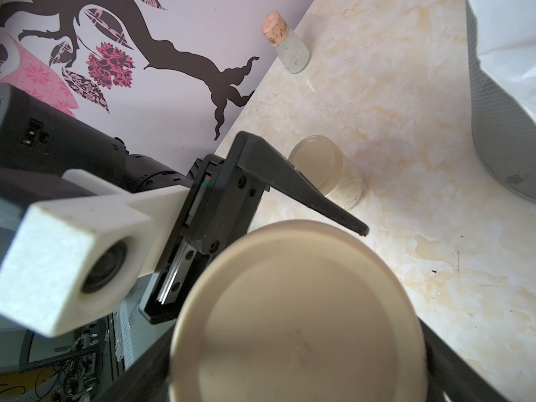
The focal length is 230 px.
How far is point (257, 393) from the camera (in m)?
0.074
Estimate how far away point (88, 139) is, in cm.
14.6
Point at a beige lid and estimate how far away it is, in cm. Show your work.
Location: (298, 333)
Edges: (178, 317), (416, 317)
Size in the image = 416 − 178 = 238 px
Real size ≈ 7.6 cm
Distance = focal length × real size ÷ size in the image = 230 × 7.6 ÷ 238 = 7.3 cm
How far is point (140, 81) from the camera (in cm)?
53.9
